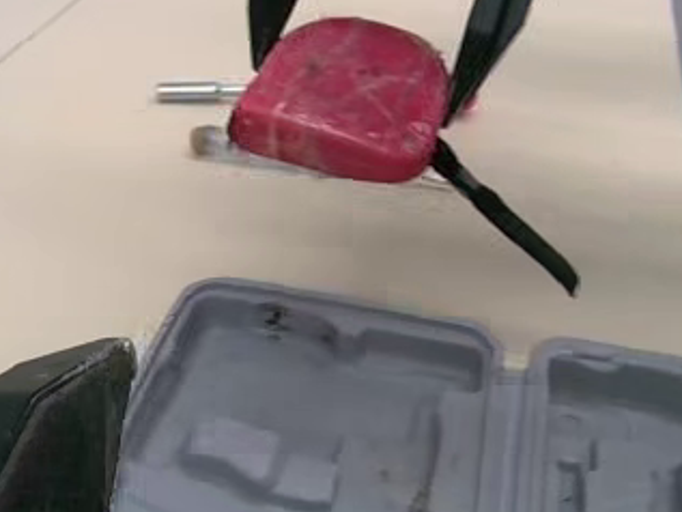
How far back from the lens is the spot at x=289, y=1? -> approx. 26.8 cm
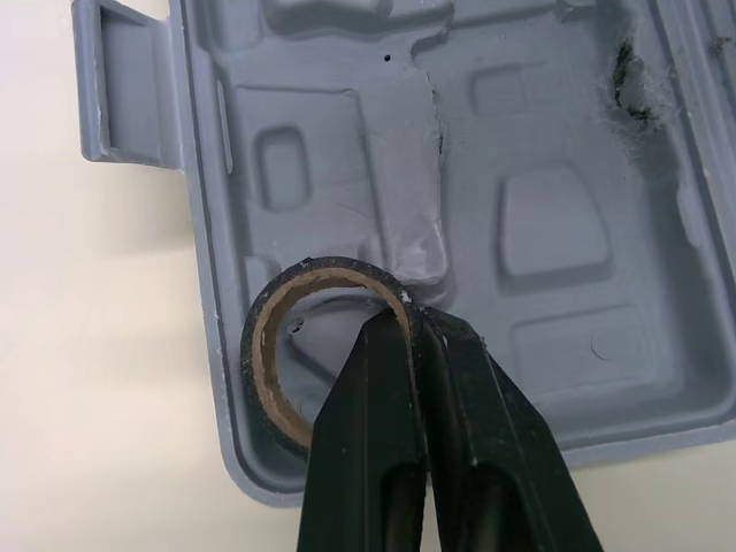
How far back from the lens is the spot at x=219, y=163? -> approx. 11.4 cm
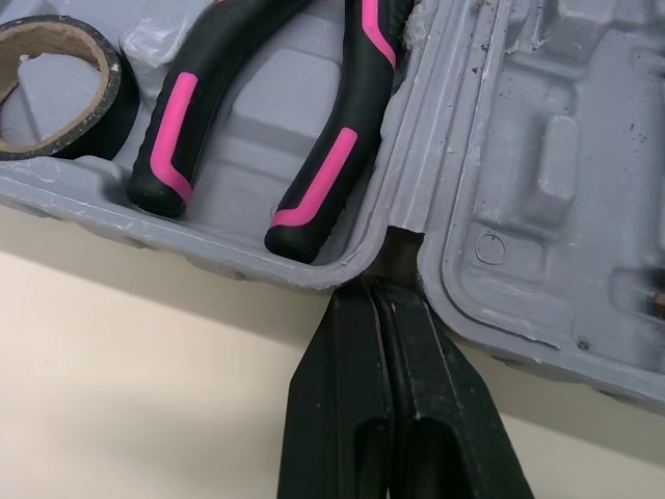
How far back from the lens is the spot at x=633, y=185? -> approx. 10.3 cm
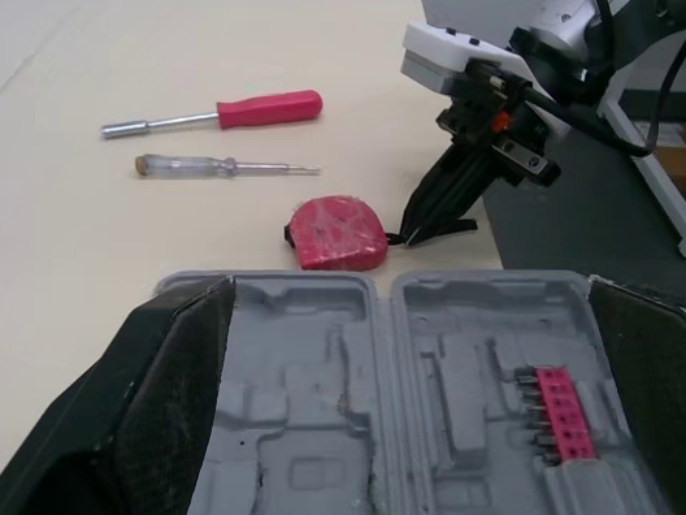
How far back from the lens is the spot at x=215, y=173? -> approx. 37.3 cm
